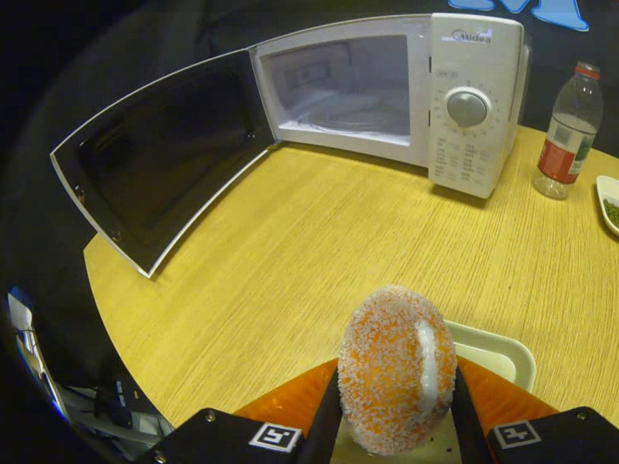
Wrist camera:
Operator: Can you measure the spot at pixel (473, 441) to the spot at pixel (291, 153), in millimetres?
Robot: About 481mm apart.
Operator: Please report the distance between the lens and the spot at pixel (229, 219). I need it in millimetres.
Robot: It's roughly 362mm from the lens.
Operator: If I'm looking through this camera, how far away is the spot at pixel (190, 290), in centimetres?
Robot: It's 29cm away.
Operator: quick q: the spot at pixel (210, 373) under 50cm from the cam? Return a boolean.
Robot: True
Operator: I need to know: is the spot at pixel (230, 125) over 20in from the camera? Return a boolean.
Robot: False
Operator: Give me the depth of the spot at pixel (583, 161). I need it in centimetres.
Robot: About 18cm from the camera.
